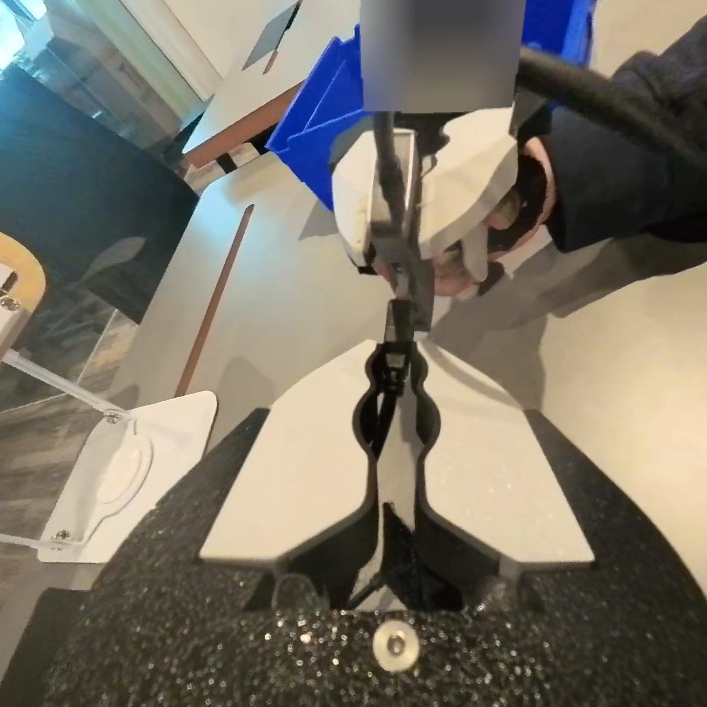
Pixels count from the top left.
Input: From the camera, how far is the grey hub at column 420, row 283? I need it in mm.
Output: Around 131 millimeters
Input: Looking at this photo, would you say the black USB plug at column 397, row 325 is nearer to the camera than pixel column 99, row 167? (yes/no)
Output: Yes
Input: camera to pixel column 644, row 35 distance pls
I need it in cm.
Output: Around 36.6 centimeters
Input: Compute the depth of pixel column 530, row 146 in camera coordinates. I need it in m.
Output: Around 0.218 meters
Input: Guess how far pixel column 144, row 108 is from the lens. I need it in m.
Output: Around 3.595 meters
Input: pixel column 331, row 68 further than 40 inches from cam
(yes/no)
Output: No
